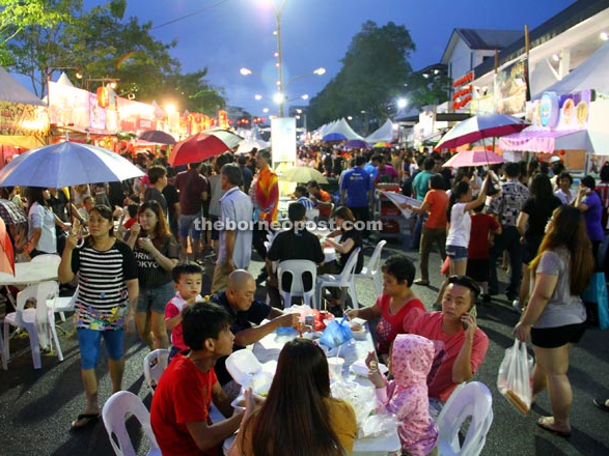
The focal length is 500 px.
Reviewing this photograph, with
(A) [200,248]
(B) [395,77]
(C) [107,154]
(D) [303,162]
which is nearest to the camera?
(C) [107,154]

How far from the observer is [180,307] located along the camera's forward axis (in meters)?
3.74

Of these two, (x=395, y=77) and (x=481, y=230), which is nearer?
(x=481, y=230)

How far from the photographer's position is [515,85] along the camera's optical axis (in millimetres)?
13395

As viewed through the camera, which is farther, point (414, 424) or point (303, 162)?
point (303, 162)

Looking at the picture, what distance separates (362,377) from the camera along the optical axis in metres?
3.13

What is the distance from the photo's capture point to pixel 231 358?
3.14 meters

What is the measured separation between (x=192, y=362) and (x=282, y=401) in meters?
0.70

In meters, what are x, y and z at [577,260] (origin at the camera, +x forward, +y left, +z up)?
(3.56, -1.91, -0.23)

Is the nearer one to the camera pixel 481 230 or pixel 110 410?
pixel 110 410

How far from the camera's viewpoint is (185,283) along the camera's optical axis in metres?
3.81

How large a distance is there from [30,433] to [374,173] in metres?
9.98

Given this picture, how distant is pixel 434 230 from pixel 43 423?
565cm

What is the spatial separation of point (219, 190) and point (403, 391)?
6878 millimetres

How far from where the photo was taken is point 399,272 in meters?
3.71

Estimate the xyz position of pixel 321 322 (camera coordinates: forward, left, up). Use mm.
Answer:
(3924, -129, -746)

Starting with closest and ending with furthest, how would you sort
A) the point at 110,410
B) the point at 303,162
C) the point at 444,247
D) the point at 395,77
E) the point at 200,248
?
the point at 110,410 → the point at 444,247 → the point at 200,248 → the point at 303,162 → the point at 395,77

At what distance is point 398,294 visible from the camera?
12.3ft

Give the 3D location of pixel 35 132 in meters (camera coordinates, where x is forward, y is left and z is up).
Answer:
(13.28, 7.28, 2.60)

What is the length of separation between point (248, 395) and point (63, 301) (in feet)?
13.4

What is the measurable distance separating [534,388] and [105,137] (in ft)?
59.9

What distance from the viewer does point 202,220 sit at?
920 centimetres

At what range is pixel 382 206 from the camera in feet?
38.5
